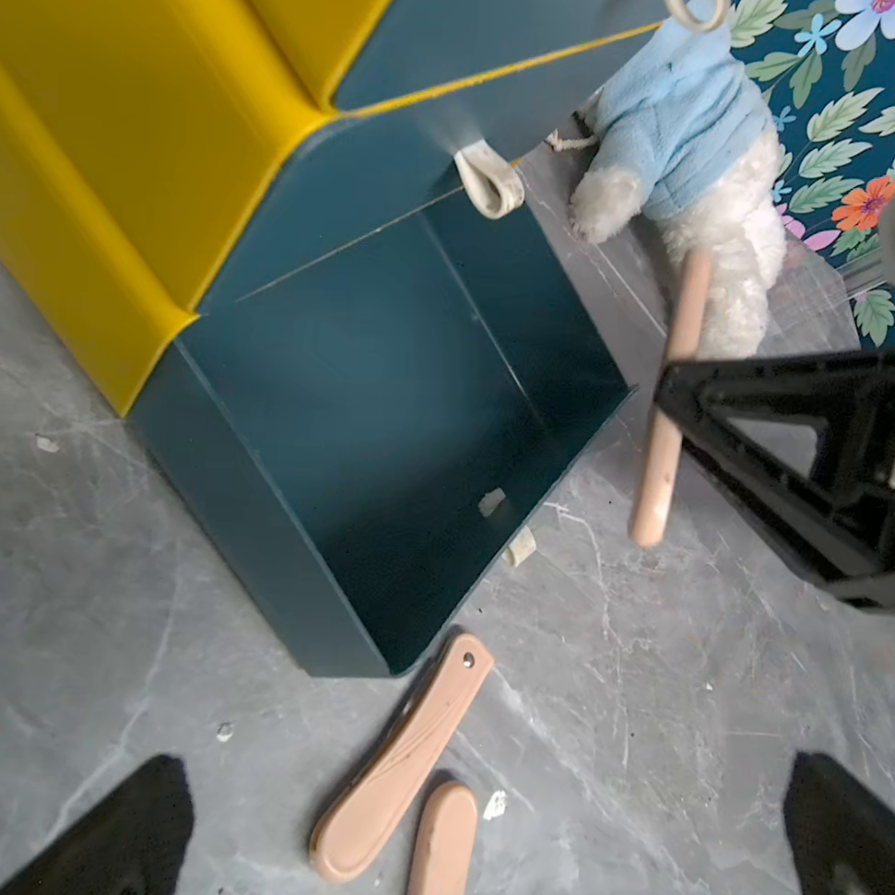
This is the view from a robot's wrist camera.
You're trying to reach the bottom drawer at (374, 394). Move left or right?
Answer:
The answer is left.
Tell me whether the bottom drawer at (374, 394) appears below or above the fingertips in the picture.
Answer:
In the picture, the bottom drawer at (374, 394) is above the fingertips.
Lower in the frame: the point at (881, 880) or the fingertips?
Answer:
In the frame, the point at (881, 880) appears lower than the fingertips.
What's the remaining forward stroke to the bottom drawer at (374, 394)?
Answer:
The bottom drawer at (374, 394): 20 centimetres.
